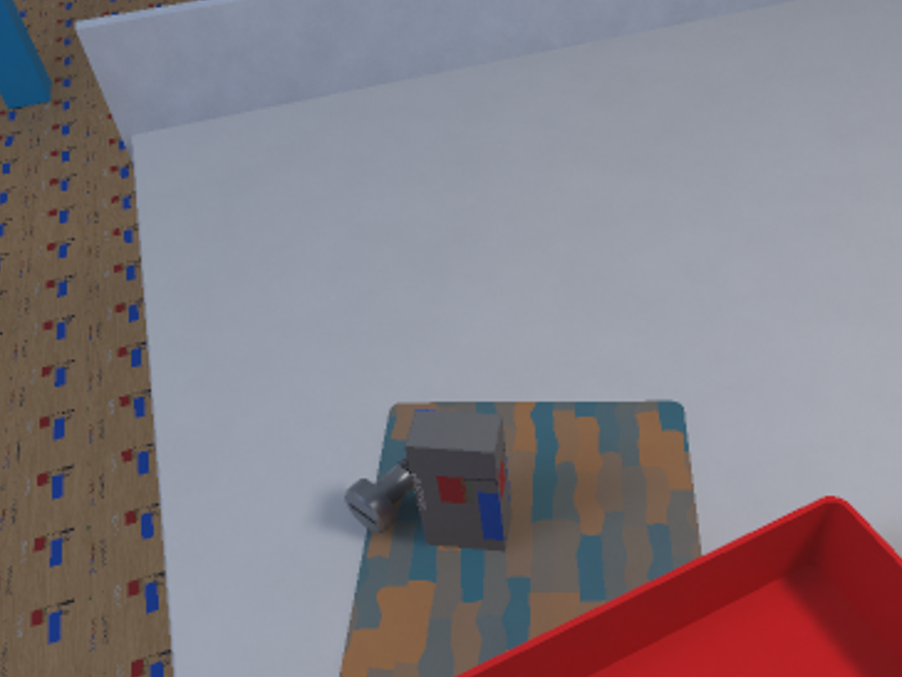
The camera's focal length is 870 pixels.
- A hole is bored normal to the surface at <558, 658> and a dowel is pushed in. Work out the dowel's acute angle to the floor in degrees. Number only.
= 0
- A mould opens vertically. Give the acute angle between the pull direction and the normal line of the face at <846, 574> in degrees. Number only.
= 89
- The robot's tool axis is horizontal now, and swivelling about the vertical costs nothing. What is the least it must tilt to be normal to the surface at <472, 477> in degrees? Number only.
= 0
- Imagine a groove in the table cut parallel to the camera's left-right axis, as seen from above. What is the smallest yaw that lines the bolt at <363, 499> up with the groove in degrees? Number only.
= 47
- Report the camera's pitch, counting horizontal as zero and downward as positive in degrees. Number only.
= 43
